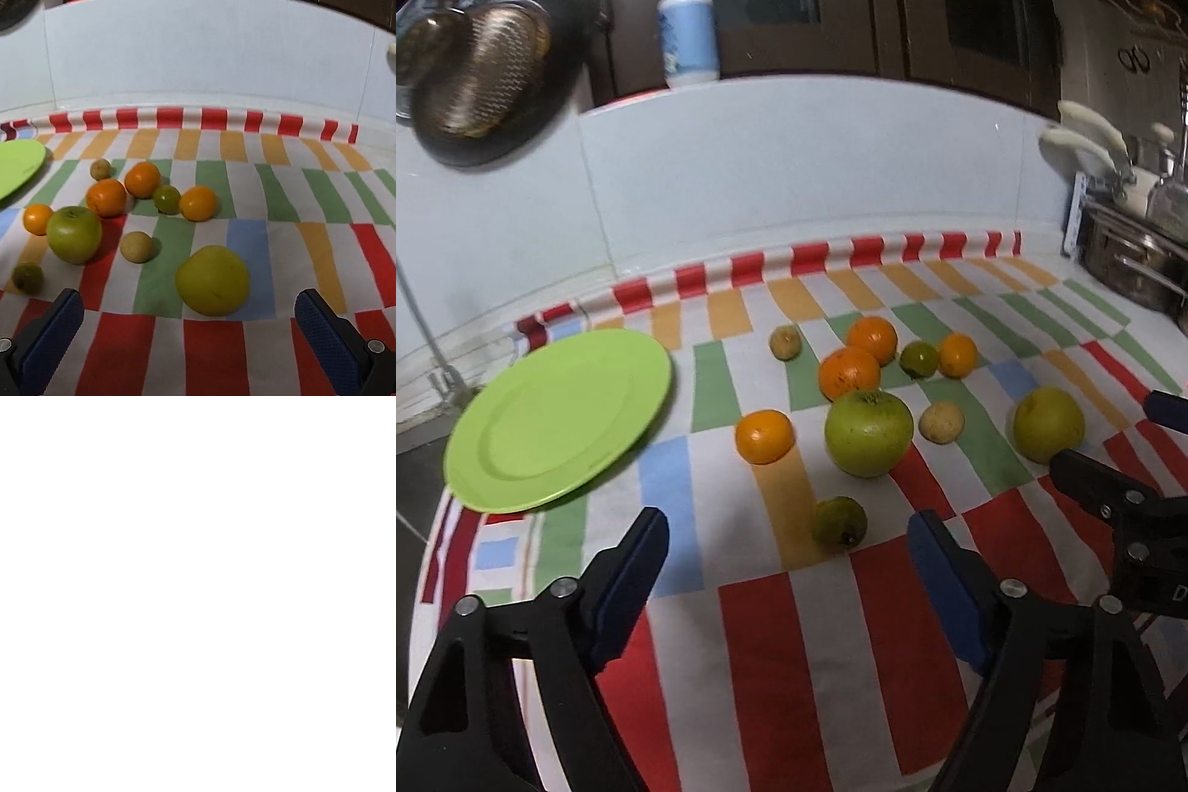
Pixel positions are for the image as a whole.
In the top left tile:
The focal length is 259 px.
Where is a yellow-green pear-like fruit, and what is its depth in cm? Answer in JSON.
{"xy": [212, 281], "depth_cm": 15.6}
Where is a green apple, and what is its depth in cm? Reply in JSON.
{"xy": [74, 234], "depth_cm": 18.7}
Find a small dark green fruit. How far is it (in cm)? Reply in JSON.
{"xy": [27, 278], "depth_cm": 17.2}
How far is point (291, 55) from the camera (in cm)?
34.9
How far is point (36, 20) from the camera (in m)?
0.304
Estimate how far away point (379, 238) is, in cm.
23.4
